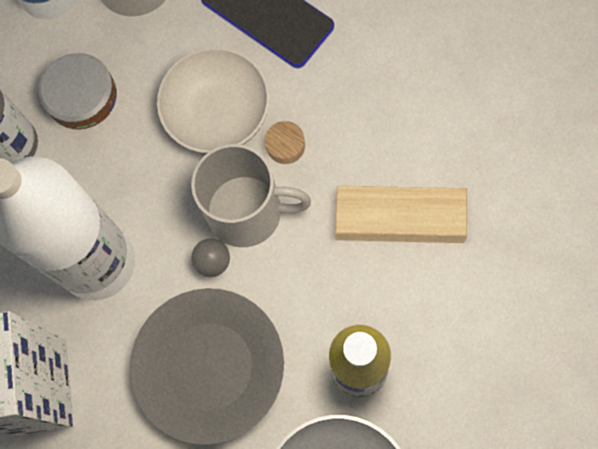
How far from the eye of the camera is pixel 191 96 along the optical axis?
1.126m

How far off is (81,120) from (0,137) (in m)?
0.099

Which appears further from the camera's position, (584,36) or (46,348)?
(584,36)

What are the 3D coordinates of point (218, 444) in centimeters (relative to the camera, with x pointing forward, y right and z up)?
(102.4, -8.6, -23.4)

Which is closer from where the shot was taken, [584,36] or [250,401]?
[250,401]

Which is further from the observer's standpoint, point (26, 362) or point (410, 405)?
point (410, 405)

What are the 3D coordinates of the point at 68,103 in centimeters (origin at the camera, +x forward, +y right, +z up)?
(110.0, -26.3, 13.8)

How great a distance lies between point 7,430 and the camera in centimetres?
97.4

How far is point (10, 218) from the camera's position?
82.0cm

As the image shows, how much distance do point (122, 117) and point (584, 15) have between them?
0.554 m

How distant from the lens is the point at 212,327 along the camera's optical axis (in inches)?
41.49

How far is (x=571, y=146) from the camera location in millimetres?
1089

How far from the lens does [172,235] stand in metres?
1.088

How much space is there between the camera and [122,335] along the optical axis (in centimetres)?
106.1

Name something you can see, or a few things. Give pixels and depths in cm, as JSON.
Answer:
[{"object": "cylinder", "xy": [285, 142], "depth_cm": 108.8}, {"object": "bowl", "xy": [213, 99], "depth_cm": 112.5}]

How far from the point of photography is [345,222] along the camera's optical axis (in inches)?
41.15

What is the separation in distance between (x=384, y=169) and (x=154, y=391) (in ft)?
1.161

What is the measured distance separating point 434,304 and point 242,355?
8.49 inches
